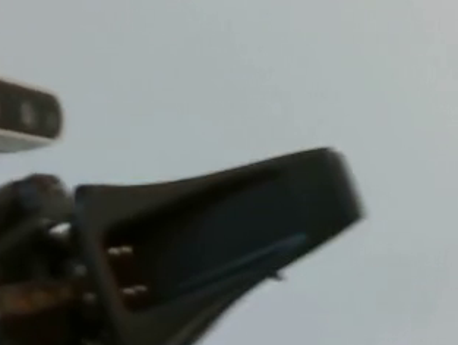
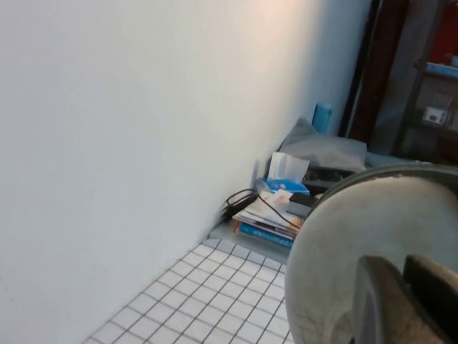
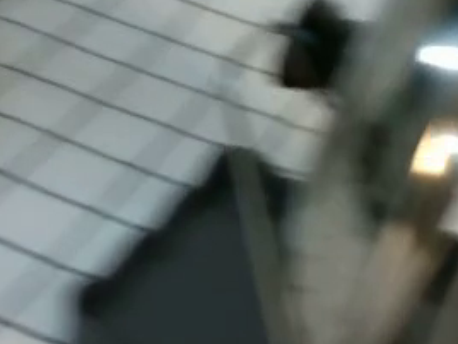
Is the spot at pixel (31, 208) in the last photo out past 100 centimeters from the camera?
No.
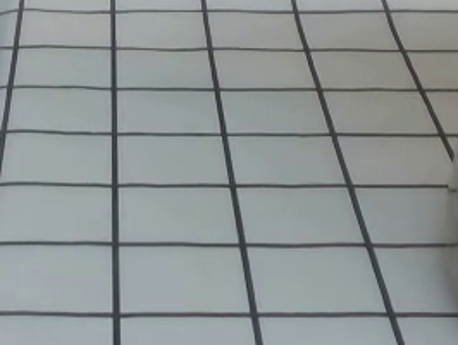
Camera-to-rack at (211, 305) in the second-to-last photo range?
45.9 centimeters.
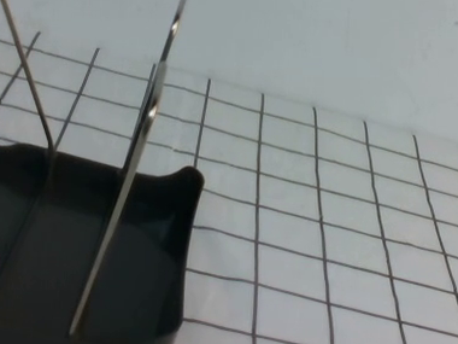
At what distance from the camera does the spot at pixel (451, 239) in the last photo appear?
55.5 centimeters.
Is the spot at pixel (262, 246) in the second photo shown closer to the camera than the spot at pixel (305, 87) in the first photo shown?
No.
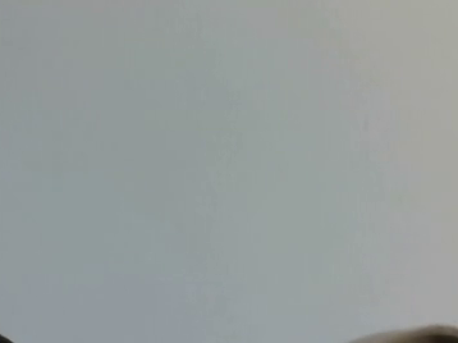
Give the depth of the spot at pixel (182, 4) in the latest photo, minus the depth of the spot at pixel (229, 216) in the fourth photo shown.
18.5 centimeters.
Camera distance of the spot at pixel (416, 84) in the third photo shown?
27.2 centimeters.
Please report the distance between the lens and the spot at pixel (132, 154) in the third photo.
53.7 centimeters.
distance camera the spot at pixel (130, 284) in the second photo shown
85.0 centimeters.
